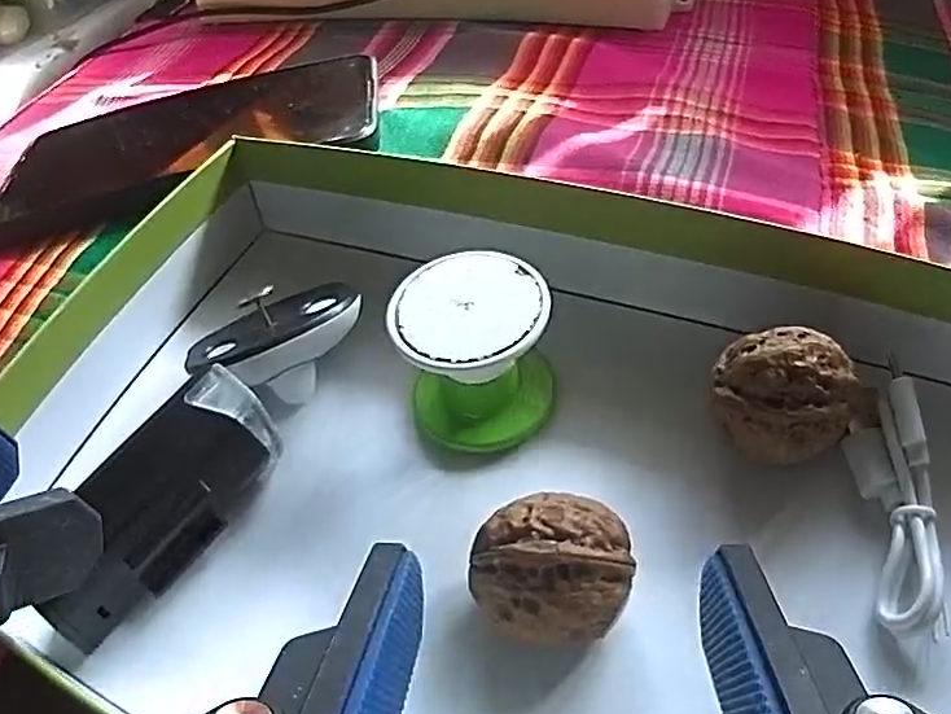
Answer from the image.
Query: Please check if the walnut at column 548, row 569's width goes beyond 44 mm. Answer yes or no.
Result: no
